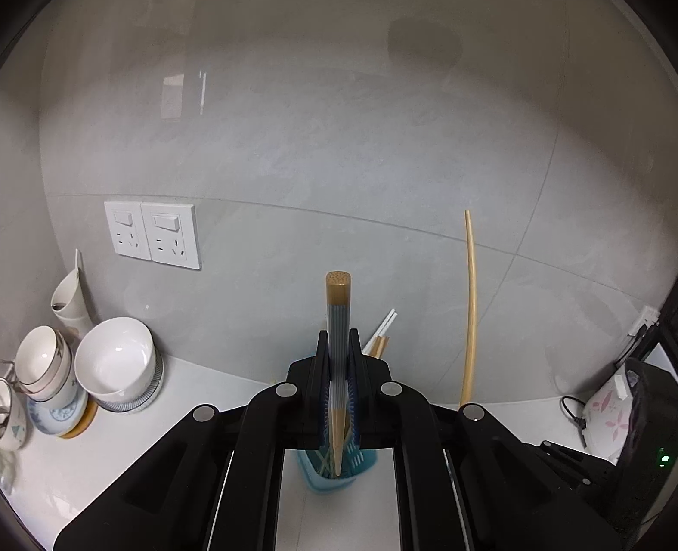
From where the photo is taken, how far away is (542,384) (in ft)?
1.39

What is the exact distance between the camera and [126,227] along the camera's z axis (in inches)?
10.82

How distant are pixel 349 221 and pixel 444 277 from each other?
128 millimetres

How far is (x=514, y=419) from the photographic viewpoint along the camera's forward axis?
1.392 ft

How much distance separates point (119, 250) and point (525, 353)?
0.68m

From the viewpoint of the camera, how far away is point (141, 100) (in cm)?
18.9

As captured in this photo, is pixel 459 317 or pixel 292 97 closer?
pixel 292 97

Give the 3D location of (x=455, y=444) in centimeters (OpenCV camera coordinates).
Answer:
(3.7, 5.3, 6.5)

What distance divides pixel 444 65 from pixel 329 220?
0.20 metres

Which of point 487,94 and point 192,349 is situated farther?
point 192,349

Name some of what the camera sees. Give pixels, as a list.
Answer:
- grey-striped chopstick [337, 326]

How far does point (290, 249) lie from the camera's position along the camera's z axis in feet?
0.94

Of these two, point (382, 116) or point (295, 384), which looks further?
point (382, 116)

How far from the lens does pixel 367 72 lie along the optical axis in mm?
182

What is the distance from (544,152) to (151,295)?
0.56 m

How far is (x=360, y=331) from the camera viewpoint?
0.35 metres

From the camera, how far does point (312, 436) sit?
0.223 ft

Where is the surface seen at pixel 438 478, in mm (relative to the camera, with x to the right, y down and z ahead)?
(24, 48, 46)
